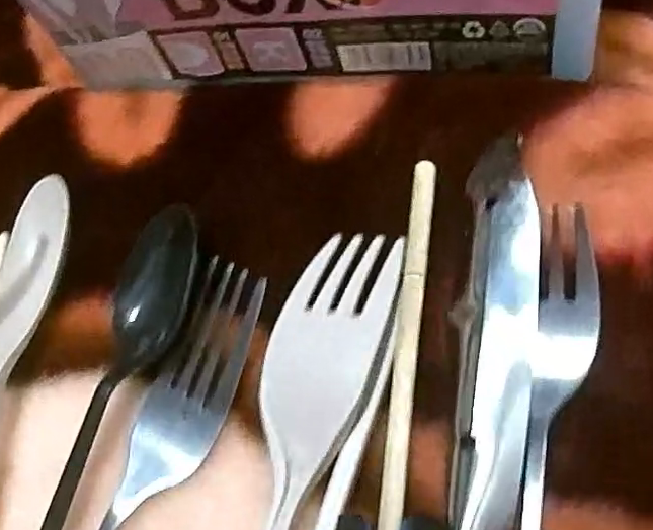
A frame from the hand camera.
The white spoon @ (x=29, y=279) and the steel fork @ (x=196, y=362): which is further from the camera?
the white spoon
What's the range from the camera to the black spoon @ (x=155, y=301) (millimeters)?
147mm
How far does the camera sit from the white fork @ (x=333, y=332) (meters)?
0.135m
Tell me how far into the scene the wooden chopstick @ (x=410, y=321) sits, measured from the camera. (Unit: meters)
0.132m
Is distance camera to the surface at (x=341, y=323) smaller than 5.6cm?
no
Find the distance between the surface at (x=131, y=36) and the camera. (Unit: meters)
0.187m
